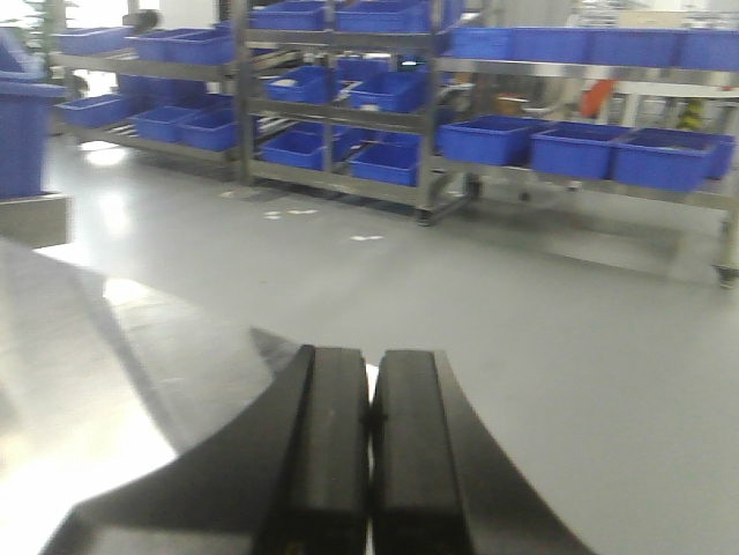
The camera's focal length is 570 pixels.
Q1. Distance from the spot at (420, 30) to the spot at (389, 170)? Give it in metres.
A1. 0.733m

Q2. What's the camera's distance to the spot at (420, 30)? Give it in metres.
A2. 2.907m

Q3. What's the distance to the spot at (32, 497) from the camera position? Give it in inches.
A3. 11.9in

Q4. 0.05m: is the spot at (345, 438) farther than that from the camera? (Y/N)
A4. Y

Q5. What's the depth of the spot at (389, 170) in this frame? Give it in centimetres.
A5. 316.8cm

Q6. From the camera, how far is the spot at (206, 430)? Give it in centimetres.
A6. 34.5cm

